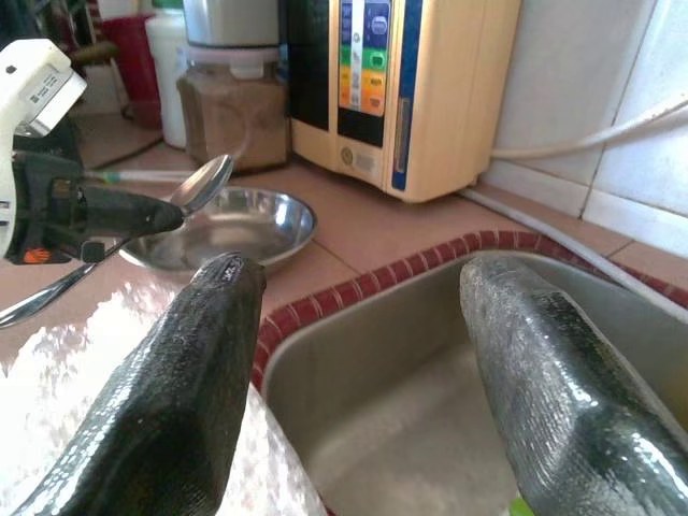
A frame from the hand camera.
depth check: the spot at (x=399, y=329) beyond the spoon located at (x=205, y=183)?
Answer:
yes
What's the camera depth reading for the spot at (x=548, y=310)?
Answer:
6.9 cm
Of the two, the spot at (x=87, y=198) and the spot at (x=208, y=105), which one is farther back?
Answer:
the spot at (x=208, y=105)
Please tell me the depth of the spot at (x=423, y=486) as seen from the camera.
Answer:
36.7 cm
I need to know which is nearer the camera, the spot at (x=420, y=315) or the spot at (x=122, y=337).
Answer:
the spot at (x=122, y=337)
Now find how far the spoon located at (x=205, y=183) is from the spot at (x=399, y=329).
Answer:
21.2 cm
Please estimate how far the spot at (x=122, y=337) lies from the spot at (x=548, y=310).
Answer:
21.7 cm
